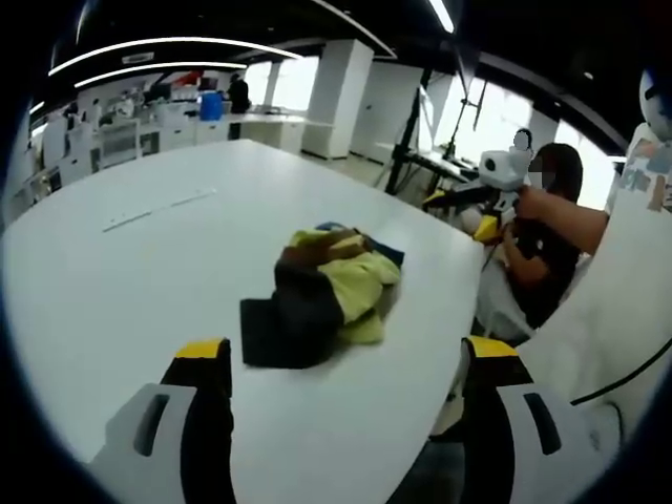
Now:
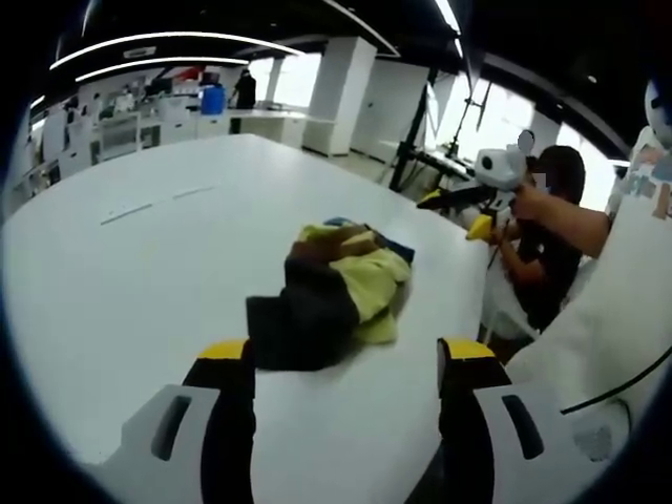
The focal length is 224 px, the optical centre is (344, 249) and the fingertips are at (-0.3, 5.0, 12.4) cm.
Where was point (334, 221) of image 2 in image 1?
[325, 225]
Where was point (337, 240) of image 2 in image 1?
[326, 245]
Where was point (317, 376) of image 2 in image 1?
[305, 374]
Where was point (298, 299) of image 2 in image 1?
[288, 301]
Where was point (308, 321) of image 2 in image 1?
[297, 322]
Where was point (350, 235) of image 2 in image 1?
[338, 240]
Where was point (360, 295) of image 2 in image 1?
[346, 297]
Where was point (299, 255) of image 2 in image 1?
[289, 260]
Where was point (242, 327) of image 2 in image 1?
[235, 327]
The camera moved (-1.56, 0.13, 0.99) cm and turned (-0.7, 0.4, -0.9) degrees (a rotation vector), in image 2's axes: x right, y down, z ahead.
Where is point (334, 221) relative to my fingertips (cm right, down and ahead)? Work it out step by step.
Match in image 1: (325, 225)
Lens distortion: small
With the camera's turn undone = (325, 225) rotated by (0.7, -0.4, 0.9) degrees = (324, 222)
Shift in x = 324 - 334 = -10 px
Pixels from centre = 324 - 344 = -20 px
Depth = (focal length * move right - pixels from centre * move ahead) / shift = (224 * (-1.56) - (-20) * 0.99) / (-10) = (-349.44 - (-19.8)) / (-10) = -329.64 / (-10) = 33.0 cm
Right of the camera: about -1.6 cm
Down from the camera: about -4.3 cm
Offset = (right, down, depth) - fingertips = (-1.6, -4.3, 33.0) - (-0.3, 5.0, 12.4) = (-1.3, -9.3, 20.6) cm
Between the fingers? no
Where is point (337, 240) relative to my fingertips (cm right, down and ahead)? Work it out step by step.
Match in image 1: (326, 245)
Lens distortion: small
With the camera's turn undone = (326, 245) rotated by (0.7, -0.4, 0.9) degrees = (325, 242)
Shift in x = 325 - 337 = -12 px
Pixels from centre = 325 - 344 = -19 px
Depth = (focal length * move right - pixels from centre * move ahead) / shift = (224 * (-1.56) - (-19) * 0.99) / (-12) = (-349.44 - (-18.81)) / (-12) = -330.63 / (-12) = 27.6 cm
Right of the camera = (x - centre x) * depth / focal length = (337 - 344) * 27.6 / 224 = -0.9 cm
Down from the camera = (y - centre y) * depth / focal length = (240 - 249) * 27.6 / 224 = -1.1 cm
Offset = (right, down, depth) - fingertips = (-0.9, -1.1, 27.6) - (-0.3, 5.0, 12.4) = (-0.6, -6.1, 15.2) cm
Between the fingers? no
